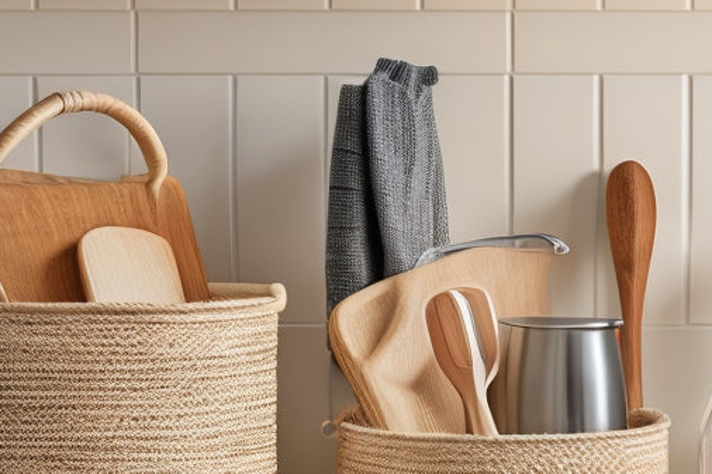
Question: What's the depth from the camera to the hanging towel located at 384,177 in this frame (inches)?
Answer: About 57.3 inches.

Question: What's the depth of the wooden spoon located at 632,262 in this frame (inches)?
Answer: About 59.5 inches.

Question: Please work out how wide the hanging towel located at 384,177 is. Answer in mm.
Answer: My estimate is 74 millimetres.

